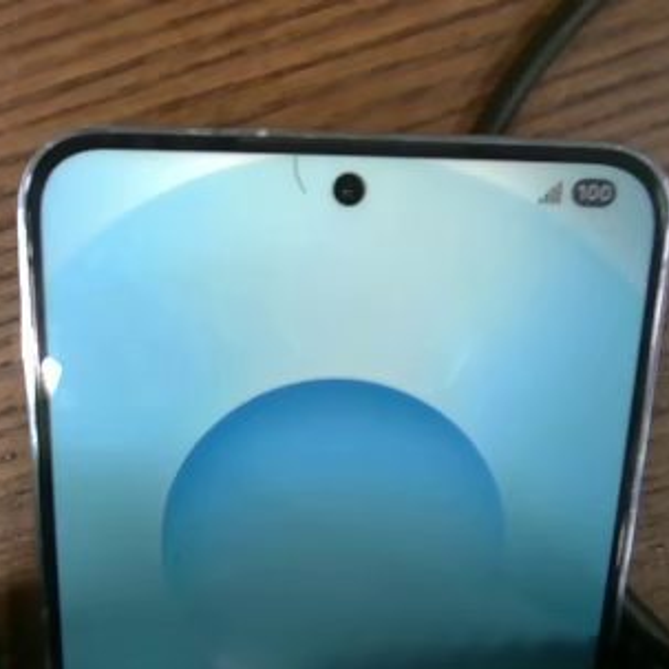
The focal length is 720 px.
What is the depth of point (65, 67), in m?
0.085
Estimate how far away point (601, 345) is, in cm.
7.9
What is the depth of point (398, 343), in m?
0.079
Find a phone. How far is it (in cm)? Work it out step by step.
Position in the image: (341, 316)
Edge pixels: (36, 462), (641, 462)
Size in the image = 641 - 36 = 605 px
Real size: about 7.0 cm
Distance = focal length * real size / size in the image = 720 * 7.0 / 605 = 8.3 cm
